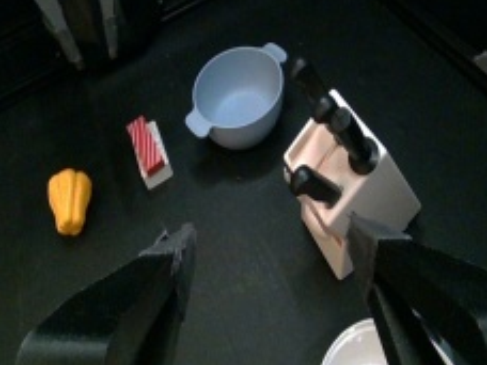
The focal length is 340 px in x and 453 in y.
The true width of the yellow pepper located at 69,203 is 4.7 cm.
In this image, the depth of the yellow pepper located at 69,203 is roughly 40.1 cm.
